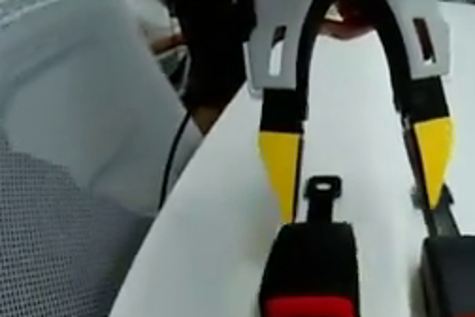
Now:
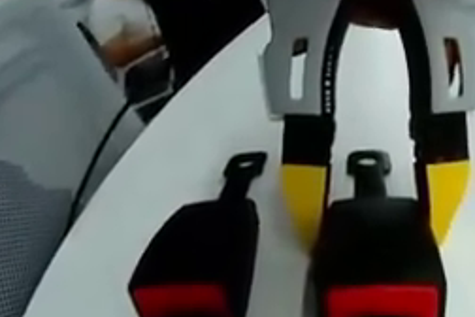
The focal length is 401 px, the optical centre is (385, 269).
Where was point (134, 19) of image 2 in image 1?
[152, 17]
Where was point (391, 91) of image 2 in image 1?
hidden
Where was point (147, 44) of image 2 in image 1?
[166, 43]
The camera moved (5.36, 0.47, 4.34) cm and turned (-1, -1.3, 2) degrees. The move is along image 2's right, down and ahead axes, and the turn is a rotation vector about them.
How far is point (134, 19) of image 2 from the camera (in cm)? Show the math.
Match in image 1: (152, 17)
Lens distortion: too large to triangulate
Depth ~ 116.6 cm
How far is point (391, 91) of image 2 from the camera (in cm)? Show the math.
Match in image 1: hidden, so can't triangulate
Depth ~ 36.5 cm
